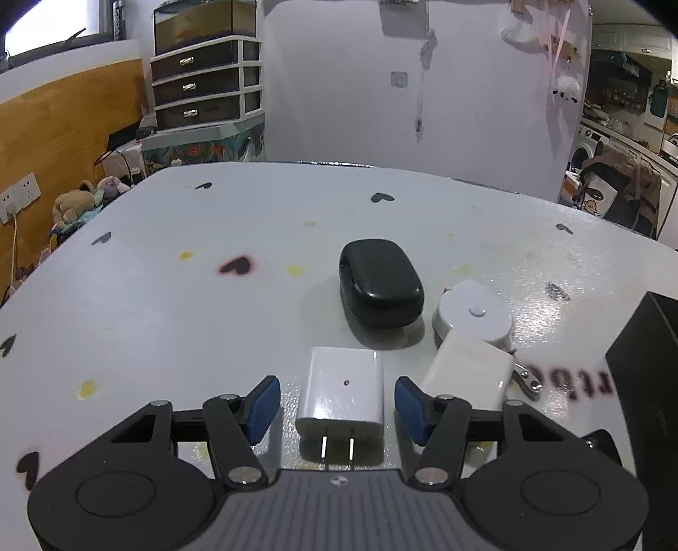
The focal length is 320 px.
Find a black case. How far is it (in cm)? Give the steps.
Position in the image: (382, 289)
Endpoints: (340, 287), (420, 279)
Span in pixels = √((420 - 340)² + (287 - 279)²) = 80 px
Physical span ≈ 5.2 cm
Distance = focal length · physical span / span in pixels = 320 · 5.2 / 80 = 20.8 cm
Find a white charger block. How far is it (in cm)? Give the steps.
Position in the image: (342, 396)
Endpoints: (302, 391), (383, 394)
Span in pixels = √((383 - 302)² + (394 - 391)²) = 81 px
Physical span ≈ 3.8 cm
Distance = focal length · physical span / span in pixels = 320 · 3.8 / 81 = 15.0 cm
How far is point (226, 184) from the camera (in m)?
0.399
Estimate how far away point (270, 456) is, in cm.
14.5
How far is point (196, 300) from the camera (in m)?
0.227
